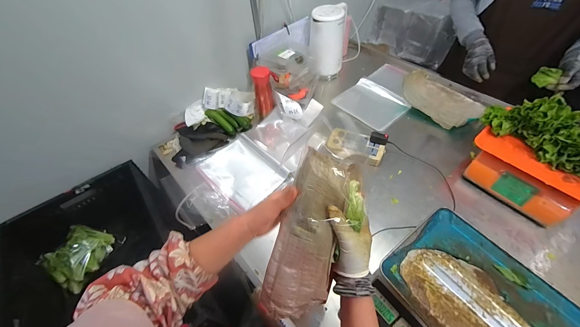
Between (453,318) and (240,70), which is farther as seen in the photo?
(240,70)

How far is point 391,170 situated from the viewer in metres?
0.80

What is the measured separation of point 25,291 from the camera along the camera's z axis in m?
0.69

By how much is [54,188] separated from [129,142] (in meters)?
0.31

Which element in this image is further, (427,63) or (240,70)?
(427,63)

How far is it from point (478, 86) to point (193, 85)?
1233 mm

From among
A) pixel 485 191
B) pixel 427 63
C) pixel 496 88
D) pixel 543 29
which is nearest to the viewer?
pixel 485 191

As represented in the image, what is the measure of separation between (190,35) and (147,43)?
0.539 feet

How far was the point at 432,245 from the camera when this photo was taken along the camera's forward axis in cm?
54.2

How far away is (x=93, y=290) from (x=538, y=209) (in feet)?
3.15

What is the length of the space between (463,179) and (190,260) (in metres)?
0.80

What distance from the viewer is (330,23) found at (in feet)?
3.11

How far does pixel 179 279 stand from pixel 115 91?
2.767 ft

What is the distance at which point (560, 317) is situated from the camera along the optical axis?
448 mm

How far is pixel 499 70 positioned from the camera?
95.4 cm

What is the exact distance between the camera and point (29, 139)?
710mm

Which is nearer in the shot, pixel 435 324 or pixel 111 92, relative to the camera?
pixel 435 324

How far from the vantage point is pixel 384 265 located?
19.99 inches

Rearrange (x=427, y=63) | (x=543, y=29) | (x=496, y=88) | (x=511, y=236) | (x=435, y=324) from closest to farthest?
(x=435, y=324) → (x=511, y=236) → (x=543, y=29) → (x=496, y=88) → (x=427, y=63)

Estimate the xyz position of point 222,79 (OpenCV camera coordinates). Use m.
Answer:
(-0.297, -0.369, 1.096)

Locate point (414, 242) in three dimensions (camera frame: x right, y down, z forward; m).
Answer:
(0.273, 0.173, 0.545)

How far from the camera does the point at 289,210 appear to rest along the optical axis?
387 mm

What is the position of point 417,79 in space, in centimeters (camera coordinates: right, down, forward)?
(50.8, -33.4, 99.1)
